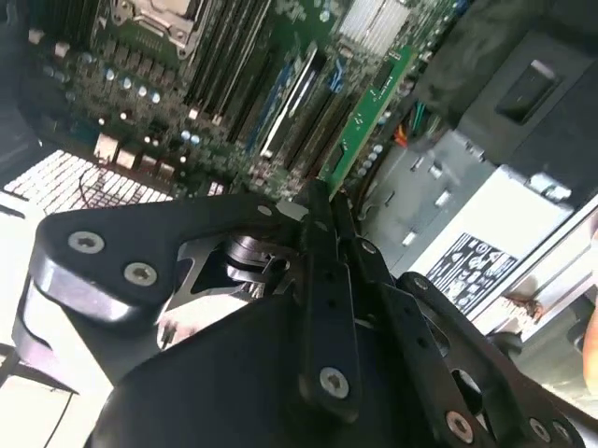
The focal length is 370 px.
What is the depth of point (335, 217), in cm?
14.6
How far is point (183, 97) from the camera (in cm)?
33.6
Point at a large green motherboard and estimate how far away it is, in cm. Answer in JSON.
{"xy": [254, 95], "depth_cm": 33.3}
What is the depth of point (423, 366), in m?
0.078
